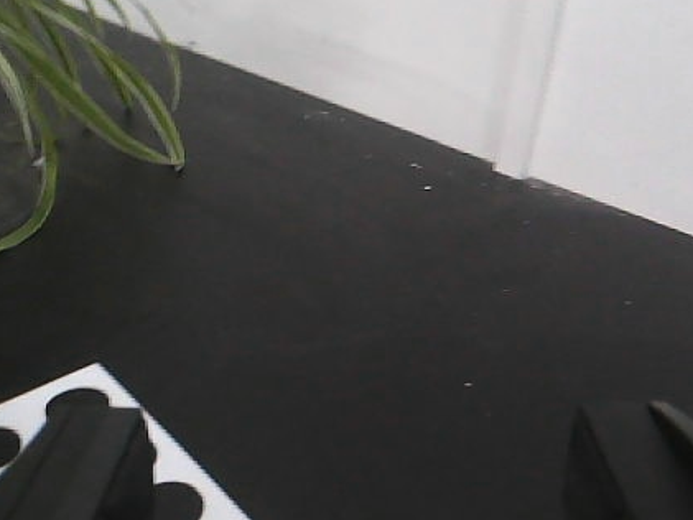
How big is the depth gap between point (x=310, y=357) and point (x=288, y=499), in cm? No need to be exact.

9 cm

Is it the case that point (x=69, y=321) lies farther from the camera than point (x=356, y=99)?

No

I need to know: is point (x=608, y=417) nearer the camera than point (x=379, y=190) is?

Yes

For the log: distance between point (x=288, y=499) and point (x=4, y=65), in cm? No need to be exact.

29 cm

